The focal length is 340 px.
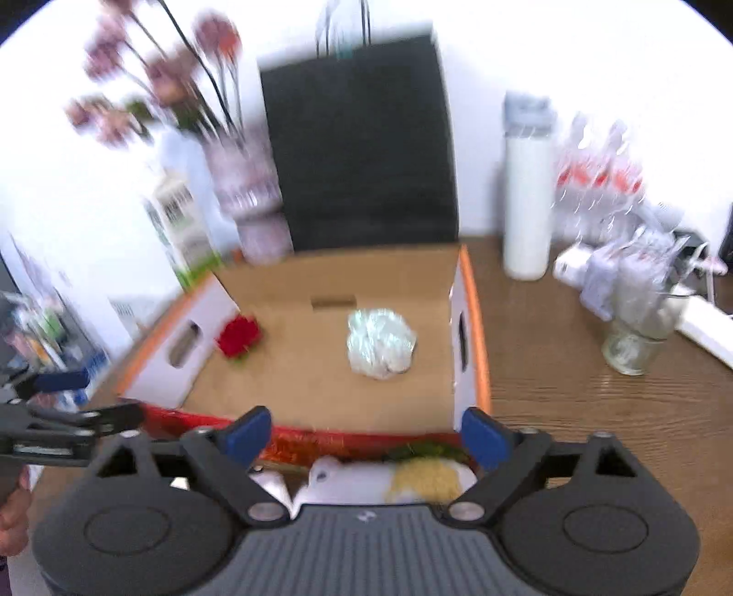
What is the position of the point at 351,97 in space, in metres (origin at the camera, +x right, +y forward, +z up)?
(-0.023, 0.364, 0.295)

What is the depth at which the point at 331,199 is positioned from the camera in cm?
46.5

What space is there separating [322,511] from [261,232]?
0.550 m

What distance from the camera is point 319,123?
0.397m

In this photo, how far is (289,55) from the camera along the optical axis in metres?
0.403

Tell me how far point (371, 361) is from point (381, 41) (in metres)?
0.377

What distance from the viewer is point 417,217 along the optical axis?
0.446 m

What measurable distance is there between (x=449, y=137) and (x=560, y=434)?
360 millimetres

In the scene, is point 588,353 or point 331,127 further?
point 331,127

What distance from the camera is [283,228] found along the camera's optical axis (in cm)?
55.4

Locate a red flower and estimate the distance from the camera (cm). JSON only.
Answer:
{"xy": [237, 336], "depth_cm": 37.8}

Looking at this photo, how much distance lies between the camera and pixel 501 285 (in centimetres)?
41.4

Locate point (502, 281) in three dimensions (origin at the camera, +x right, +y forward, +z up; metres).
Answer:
(0.175, 0.420, 0.062)

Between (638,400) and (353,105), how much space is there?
0.466m

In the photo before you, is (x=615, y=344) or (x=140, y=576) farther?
(x=615, y=344)

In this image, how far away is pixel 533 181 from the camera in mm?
334

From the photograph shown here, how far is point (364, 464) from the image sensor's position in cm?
20.9

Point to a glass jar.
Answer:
[636, 329]

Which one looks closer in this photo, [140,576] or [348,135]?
[140,576]

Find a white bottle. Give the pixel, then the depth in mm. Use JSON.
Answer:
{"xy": [526, 192], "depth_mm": 346}
